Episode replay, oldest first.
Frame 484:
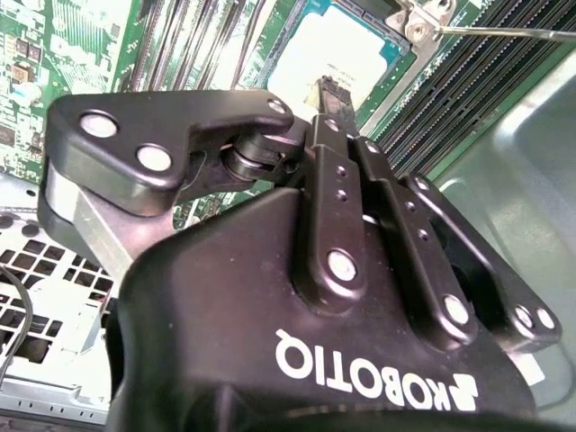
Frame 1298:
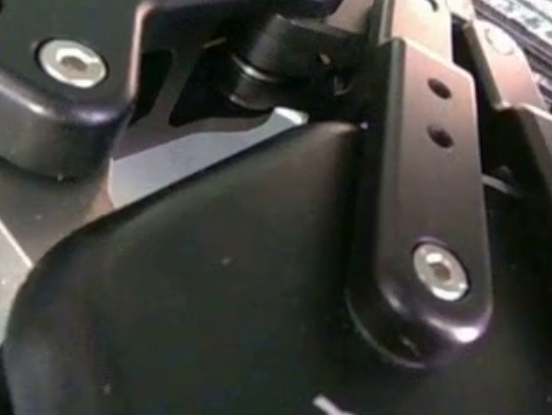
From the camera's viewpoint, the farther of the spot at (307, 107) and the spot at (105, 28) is the spot at (307, 107).
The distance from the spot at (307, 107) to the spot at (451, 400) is 6 centimeters.
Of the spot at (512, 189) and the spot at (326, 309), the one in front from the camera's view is the spot at (326, 309).
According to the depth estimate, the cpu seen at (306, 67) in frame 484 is 16 centimeters from the camera.
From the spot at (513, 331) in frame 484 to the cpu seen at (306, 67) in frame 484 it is 13 centimeters.
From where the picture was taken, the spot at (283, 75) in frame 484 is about 16 centimeters away.
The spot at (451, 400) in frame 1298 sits 6 centimeters from the camera.
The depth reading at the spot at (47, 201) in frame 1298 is 7 centimeters.
